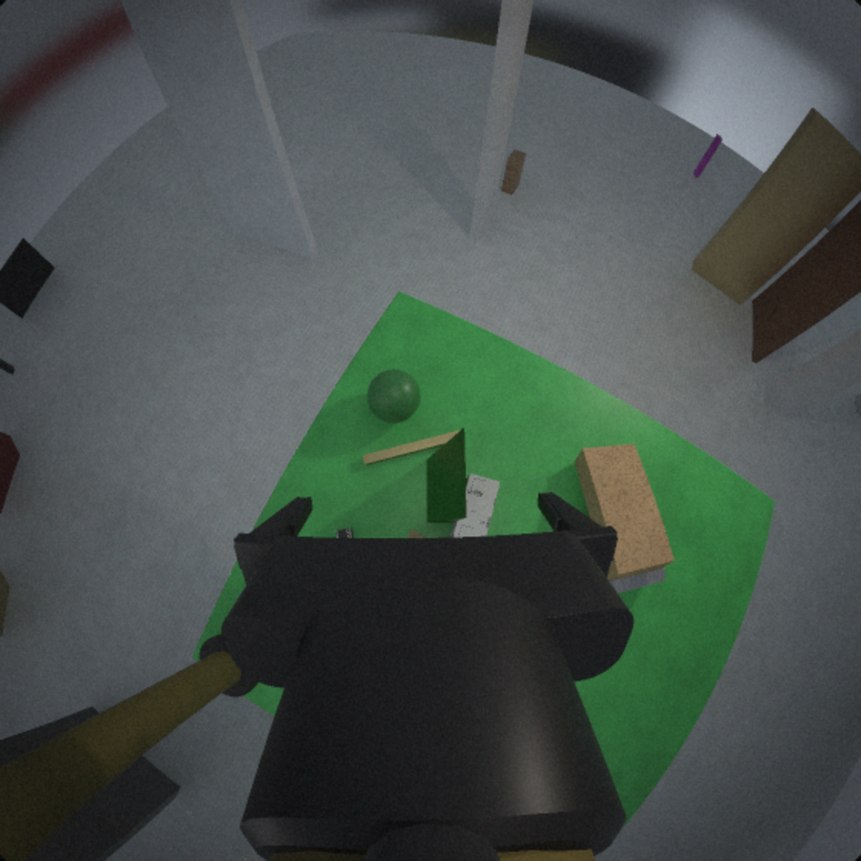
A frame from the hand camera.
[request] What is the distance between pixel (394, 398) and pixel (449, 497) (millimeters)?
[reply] 136 millimetres
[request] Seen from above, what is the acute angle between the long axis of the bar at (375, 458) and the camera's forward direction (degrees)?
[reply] 72 degrees
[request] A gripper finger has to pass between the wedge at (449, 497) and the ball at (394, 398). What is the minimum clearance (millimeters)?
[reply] 53 millimetres
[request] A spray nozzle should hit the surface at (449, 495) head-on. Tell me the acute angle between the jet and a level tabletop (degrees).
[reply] 12 degrees
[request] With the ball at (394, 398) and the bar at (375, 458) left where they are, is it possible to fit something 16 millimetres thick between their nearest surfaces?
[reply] yes
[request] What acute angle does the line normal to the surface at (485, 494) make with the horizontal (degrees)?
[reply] 90 degrees
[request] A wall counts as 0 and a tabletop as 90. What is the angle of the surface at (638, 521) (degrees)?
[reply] 70 degrees
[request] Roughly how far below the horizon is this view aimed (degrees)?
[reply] 75 degrees
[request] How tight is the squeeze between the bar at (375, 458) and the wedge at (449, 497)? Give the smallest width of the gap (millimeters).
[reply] 12 millimetres
